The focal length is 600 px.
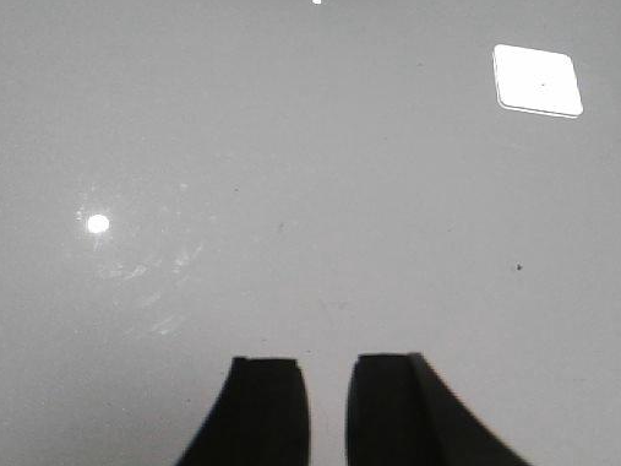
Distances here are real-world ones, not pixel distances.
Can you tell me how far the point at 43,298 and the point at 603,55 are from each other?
45.7 cm

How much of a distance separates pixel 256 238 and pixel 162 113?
11.4 cm

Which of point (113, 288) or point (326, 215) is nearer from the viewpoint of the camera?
point (113, 288)

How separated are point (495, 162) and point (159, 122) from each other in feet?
0.753

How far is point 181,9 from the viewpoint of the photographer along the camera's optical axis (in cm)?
45.9

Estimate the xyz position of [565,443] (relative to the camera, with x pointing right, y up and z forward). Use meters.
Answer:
(0.135, -0.111, 0.320)

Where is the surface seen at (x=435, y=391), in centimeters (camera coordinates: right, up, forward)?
(2.0, -2.6, 9.7)

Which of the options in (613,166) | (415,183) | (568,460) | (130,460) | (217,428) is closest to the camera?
(217,428)

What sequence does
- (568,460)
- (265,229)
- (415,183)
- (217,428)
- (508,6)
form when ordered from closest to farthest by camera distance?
(217,428) < (568,460) < (265,229) < (415,183) < (508,6)

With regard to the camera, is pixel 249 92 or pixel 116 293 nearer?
pixel 116 293

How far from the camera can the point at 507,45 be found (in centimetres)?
48.8

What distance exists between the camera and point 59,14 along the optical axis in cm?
43.8

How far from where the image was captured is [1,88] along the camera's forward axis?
1.296 ft

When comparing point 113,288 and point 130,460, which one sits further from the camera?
point 113,288

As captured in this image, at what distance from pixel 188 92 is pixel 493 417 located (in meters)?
0.282

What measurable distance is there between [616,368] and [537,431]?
67 mm

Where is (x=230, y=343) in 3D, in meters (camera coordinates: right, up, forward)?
(-0.043, -0.060, 0.324)

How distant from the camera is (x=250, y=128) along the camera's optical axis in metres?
0.406

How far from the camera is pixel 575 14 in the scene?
0.523m

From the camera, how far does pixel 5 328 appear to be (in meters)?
0.313

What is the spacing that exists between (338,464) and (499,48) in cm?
34.9

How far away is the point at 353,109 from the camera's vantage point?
42.8cm

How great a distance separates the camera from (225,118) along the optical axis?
0.408 metres
